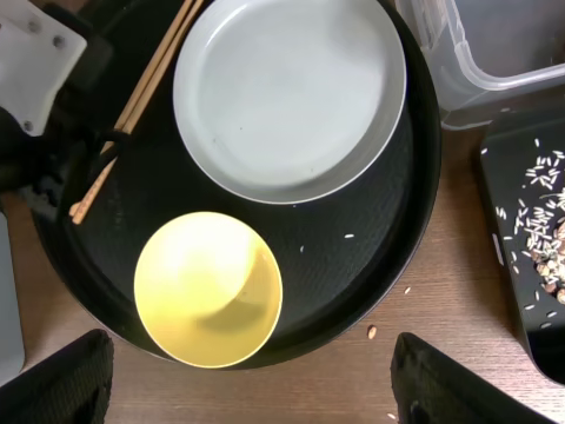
1. Find the real distance, not the image one, between the yellow bowl seen at (x=208, y=289) and pixel (x=371, y=151). Answer in cm.
17.5 cm
2. How far away does pixel (x=317, y=87) sit from the point where this was shot? Answer in cm.
31.7 cm
3. depth of the yellow bowl seen at (x=208, y=289)
Answer in cm.
32.4 cm
4. Looking at this photo, what's the depth of the white plate seen at (x=287, y=95)? Answer in cm.
32.1 cm
5. What distance separates pixel (x=132, y=278) from the camera? Answer in cm.
34.6 cm
6. I'd like the distance from the camera to pixel (x=519, y=362). Answer in cm.
30.5 cm
7. Pixel (x=311, y=44) is how far from the camera? Answer in cm.
31.6 cm
8. depth from camera for pixel (x=467, y=178)
Answer in cm.
30.8 cm
